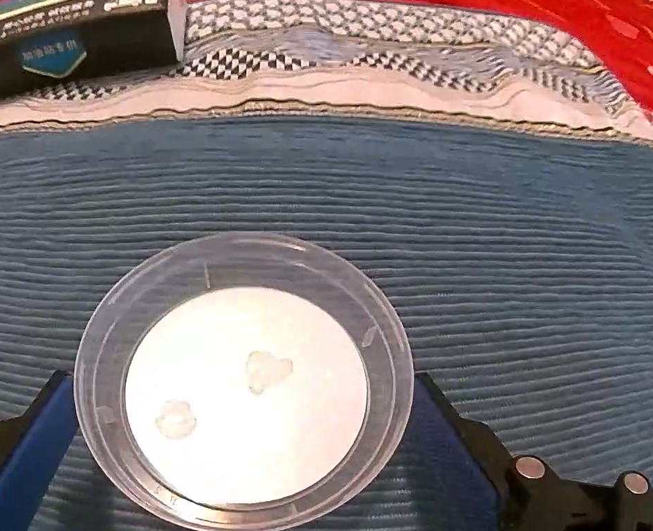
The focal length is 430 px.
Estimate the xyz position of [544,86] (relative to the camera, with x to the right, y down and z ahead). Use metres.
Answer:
(0.166, -0.126, 0.266)

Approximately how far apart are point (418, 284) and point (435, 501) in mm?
78

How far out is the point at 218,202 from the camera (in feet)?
0.567

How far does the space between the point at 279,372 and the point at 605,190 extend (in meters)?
0.207

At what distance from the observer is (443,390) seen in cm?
13.5

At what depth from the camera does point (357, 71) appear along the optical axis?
0.245 m

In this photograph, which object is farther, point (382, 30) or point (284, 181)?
point (382, 30)

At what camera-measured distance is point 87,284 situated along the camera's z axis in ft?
0.473

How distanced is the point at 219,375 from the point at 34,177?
14.1 cm

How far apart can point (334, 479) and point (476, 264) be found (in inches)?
3.91

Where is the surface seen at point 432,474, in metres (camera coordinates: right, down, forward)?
(0.035, 0.063, 0.119)

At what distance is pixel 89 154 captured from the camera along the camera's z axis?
0.184 m

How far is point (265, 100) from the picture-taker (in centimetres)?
21.8

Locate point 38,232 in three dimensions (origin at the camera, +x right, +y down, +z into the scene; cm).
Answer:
(-12.3, -1.4, 15.4)

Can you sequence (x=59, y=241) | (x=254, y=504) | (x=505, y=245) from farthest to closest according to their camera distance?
(x=505, y=245) → (x=59, y=241) → (x=254, y=504)

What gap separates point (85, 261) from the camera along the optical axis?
0.490 ft

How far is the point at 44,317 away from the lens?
133mm

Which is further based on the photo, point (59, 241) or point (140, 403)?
point (59, 241)

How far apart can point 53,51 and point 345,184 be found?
8.47 inches

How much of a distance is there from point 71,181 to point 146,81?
0.104m

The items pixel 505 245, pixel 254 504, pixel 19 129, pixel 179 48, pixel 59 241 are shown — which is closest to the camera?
pixel 254 504

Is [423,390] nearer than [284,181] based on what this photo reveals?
Yes

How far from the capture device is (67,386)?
0.094 m
